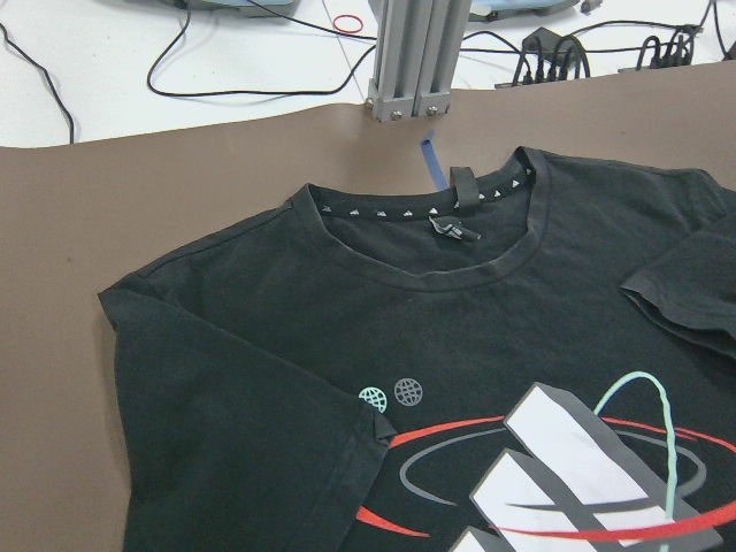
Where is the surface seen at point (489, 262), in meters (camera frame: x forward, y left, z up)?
(0.383, -0.086, 0.012)

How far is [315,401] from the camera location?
32.0 cm

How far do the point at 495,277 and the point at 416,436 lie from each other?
129 mm

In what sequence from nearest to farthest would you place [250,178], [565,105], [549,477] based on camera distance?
1. [549,477]
2. [250,178]
3. [565,105]

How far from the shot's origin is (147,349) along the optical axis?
12.62 inches

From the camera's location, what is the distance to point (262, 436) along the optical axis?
0.30m

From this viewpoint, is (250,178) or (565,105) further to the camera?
(565,105)

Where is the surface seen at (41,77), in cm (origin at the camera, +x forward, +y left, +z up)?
(62.4, 38.3, 23.6)

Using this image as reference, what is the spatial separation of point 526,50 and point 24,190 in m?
0.60

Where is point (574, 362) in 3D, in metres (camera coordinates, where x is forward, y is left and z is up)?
(0.350, -0.134, -0.055)

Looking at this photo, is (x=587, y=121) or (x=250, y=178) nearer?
(x=250, y=178)

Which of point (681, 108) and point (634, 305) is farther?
point (681, 108)

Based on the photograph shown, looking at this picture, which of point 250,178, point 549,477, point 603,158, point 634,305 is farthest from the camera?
point 603,158

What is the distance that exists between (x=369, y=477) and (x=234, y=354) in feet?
0.36

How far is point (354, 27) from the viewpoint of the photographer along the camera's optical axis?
2.375 feet

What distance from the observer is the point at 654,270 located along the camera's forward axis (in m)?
0.40

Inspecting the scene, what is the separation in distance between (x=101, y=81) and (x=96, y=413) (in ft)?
1.54

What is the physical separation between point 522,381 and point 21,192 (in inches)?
15.02

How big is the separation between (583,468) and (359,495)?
0.432ft

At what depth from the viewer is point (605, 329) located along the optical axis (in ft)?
1.20

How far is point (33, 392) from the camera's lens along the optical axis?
1.031ft

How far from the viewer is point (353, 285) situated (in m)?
0.36

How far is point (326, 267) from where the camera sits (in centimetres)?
37.0
